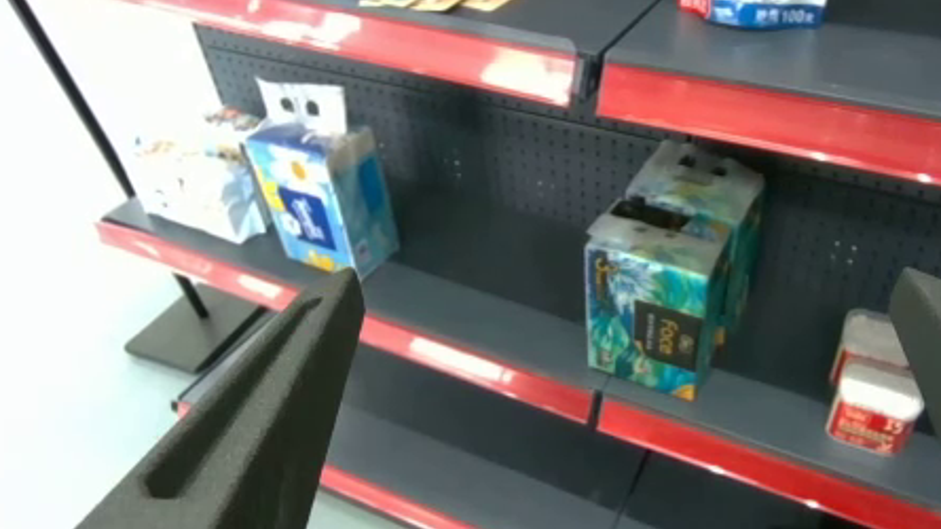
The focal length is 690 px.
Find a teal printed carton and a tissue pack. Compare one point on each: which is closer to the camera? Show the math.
Teal printed carton: at (652, 257), depth ~ 67.6 cm
Tissue pack: at (694, 183), depth ~ 76.2 cm
Depths: 67.6 < 76.2
Answer: teal printed carton
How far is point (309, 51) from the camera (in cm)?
103.5
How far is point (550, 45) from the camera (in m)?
0.53
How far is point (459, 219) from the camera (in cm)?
103.2
